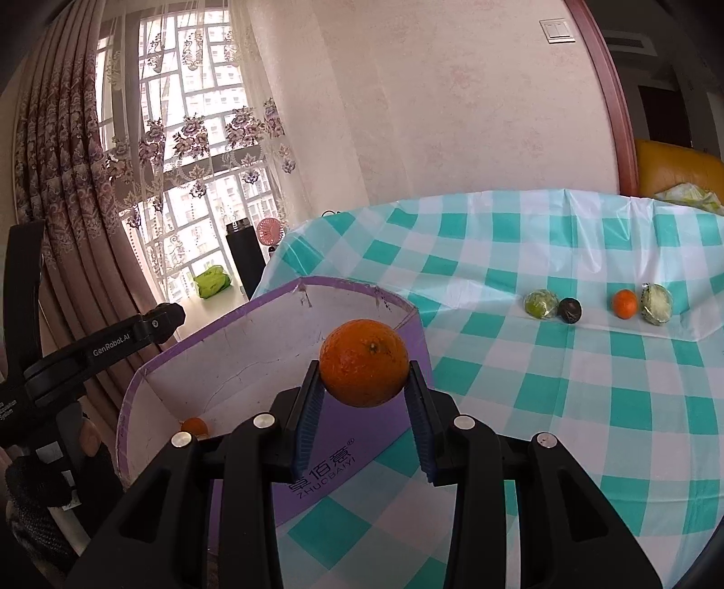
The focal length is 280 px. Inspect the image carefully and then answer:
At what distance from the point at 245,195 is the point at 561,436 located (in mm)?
1437

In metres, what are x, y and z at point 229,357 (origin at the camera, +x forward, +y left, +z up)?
(0.381, 0.204, -0.085)

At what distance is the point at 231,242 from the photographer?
0.527 m

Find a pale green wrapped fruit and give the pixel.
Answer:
[657, 304]

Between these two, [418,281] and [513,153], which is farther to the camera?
[513,153]

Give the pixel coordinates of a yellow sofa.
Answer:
[679,175]

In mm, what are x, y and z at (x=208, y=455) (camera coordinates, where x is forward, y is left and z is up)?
(65, 47, -47)

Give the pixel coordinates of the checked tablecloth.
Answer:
[543,363]

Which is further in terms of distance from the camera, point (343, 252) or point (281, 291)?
point (343, 252)

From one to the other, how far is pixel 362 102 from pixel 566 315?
92.2cm

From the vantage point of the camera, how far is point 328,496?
21.3cm

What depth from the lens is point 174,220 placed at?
87.4 cm

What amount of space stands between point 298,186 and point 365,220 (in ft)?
2.370

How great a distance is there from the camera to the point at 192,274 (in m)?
1.120

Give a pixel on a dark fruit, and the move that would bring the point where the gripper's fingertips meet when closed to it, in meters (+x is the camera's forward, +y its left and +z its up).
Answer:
(569, 311), offset (0.190, -0.292, 0.022)

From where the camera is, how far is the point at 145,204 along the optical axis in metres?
0.694

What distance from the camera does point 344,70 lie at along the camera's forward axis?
0.728 metres

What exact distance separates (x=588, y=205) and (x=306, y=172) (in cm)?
101.2

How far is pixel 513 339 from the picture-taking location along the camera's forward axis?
34.1 cm

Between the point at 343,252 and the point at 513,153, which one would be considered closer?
the point at 343,252

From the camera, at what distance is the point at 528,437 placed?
0.207 meters
